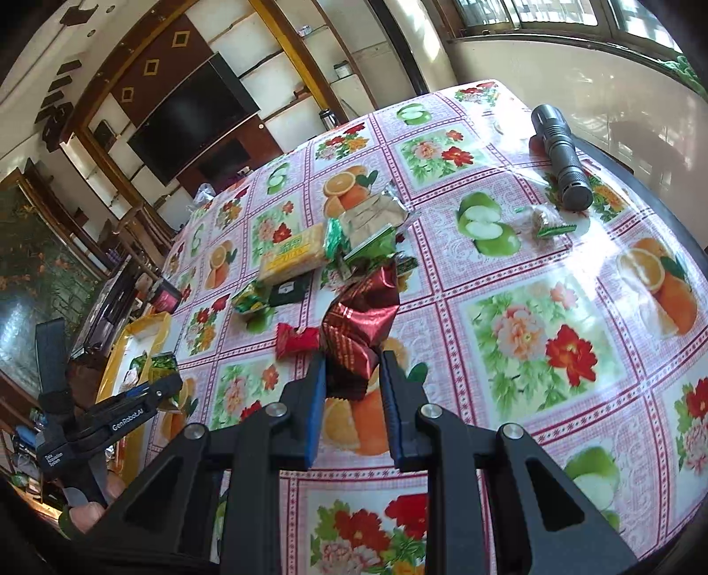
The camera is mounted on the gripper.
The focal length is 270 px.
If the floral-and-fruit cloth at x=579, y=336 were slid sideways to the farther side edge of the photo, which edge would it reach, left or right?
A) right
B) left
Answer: B)
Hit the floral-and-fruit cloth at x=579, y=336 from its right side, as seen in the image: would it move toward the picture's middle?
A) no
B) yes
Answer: B)
